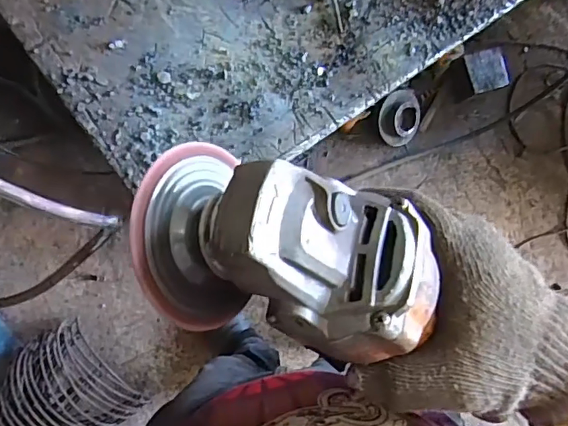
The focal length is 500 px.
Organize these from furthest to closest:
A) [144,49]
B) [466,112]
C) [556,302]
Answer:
[466,112]
[144,49]
[556,302]

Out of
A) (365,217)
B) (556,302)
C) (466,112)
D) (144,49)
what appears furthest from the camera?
(466,112)

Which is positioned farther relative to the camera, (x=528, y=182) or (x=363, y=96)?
(x=528, y=182)

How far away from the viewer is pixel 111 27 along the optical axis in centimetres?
35.1

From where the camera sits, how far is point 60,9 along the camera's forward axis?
0.348m

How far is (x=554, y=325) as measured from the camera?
0.788 ft

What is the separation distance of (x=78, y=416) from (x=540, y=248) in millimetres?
1166

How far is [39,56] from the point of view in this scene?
0.343 metres

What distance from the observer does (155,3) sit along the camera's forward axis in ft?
1.168

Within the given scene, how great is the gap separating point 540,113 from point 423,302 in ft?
4.164

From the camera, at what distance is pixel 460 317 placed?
0.767 feet

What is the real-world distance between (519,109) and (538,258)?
39.3cm

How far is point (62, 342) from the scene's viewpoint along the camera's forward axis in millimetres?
1105

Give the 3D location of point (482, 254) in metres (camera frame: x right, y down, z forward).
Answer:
(0.096, 0.020, 0.238)

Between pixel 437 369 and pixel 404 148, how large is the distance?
109.6 cm

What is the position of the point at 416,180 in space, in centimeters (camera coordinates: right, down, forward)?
(33.8, -8.3, 126.4)

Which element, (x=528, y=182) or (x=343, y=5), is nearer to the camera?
(x=343, y=5)

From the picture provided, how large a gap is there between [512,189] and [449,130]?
9.10 inches

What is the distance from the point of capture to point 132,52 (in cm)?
35.0

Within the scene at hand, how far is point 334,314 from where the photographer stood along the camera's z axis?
0.206 m

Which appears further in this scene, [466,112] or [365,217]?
[466,112]

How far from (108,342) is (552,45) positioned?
1347 mm

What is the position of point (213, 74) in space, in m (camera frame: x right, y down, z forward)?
(-0.049, -0.096, 0.353)
